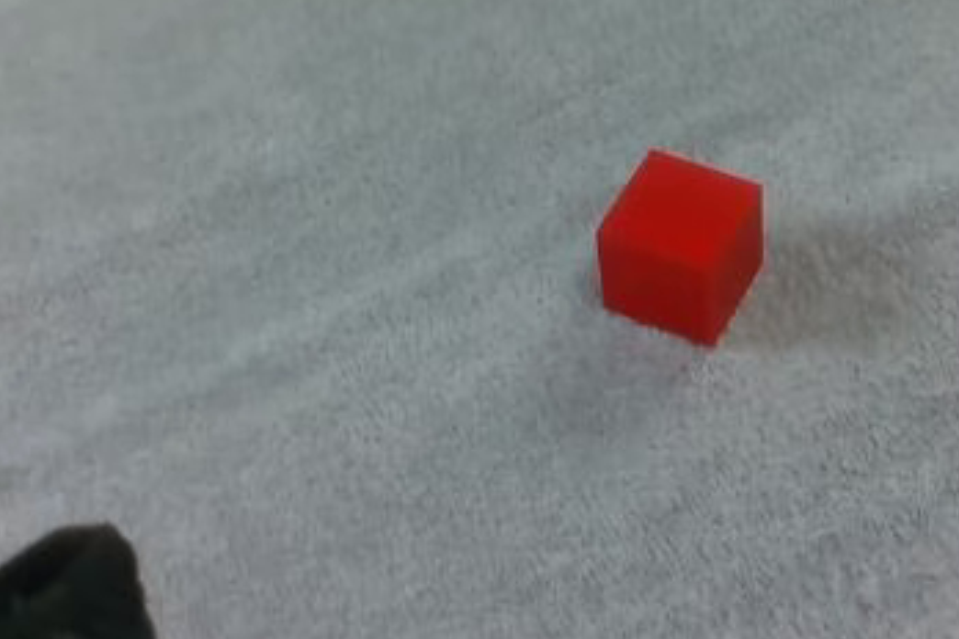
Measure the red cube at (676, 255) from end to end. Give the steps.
True size ≈ 5.3 cm
Edges: (652, 326), (706, 167)
Apparent size = √((706 − 652)² + (326 − 167)²) = 168 px
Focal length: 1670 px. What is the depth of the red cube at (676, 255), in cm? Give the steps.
Depth = focal length × true size ÷ apparent size = 1670 × 5.3 ÷ 168 = 52.7 cm
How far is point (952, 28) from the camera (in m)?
0.619
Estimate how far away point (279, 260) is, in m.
0.560
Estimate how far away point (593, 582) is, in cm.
47.6
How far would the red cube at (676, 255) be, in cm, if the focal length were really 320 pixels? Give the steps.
Depth = focal length × true size ÷ apparent size = 320 × 5.3 ÷ 168 = 10.1 cm
